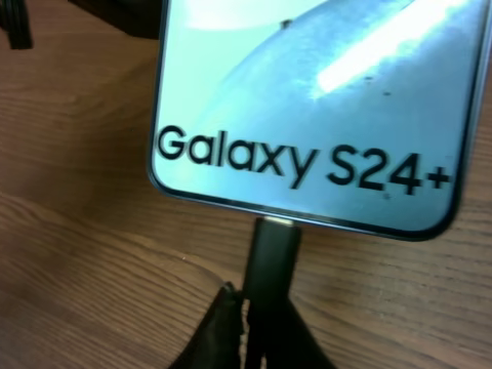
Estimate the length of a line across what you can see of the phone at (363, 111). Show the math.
True span: about 7.4 cm
Endpoints: (155, 93), (476, 122)
Span in pixels = sqrt((476 - 155)^2 + (122 - 93)^2) = 322 px
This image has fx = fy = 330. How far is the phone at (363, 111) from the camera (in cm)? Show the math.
Distance = focal length * true span / span in pixels = 330 * 7.4 / 322 = 7.6 cm
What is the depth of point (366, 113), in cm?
7.3
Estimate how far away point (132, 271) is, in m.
0.270
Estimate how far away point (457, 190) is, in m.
0.069
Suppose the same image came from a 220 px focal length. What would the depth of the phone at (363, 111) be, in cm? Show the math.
Distance = focal length * true span / span in pixels = 220 * 7.4 / 322 = 5.1 cm
